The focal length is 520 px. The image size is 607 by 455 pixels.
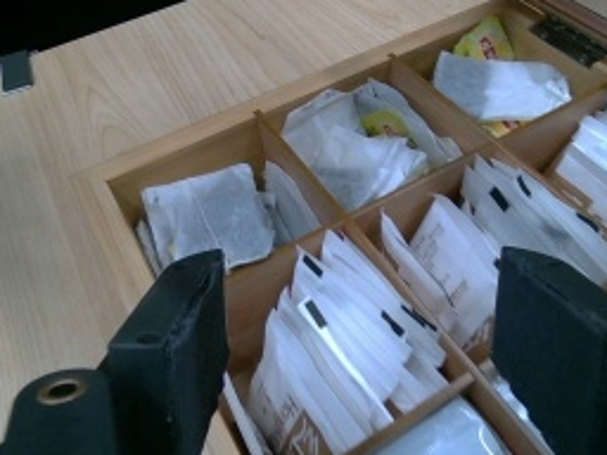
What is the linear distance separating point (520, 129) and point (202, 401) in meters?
0.168

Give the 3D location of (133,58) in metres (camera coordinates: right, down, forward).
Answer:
(-0.124, -0.124, 0.386)

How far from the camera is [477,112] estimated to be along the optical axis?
8.89 inches

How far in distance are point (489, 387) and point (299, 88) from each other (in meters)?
0.147

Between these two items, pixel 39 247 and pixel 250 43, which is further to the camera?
pixel 250 43

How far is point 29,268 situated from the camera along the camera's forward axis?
0.899 ft

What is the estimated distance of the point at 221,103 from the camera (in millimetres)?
343

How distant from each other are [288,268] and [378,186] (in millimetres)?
48

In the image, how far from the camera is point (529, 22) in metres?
0.245

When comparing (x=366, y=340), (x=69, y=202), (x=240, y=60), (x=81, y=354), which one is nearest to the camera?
(x=366, y=340)

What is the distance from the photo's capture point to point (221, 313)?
0.322 ft

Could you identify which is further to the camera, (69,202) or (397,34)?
(397,34)

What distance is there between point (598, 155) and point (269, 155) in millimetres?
135

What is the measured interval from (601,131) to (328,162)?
114mm

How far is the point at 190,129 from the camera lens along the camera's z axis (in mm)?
218

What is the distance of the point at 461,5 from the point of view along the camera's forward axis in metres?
0.392

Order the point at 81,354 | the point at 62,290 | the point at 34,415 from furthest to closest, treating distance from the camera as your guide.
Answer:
the point at 62,290 → the point at 81,354 → the point at 34,415

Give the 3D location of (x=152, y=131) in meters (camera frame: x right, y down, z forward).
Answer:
(-0.095, -0.061, 0.332)

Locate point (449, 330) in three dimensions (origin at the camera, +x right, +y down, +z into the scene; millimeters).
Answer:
(46, 33, 160)

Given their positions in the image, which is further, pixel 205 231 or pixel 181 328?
pixel 205 231

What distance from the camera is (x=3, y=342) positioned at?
24.8 centimetres

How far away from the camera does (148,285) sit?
173 millimetres

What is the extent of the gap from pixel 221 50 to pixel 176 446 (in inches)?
13.69
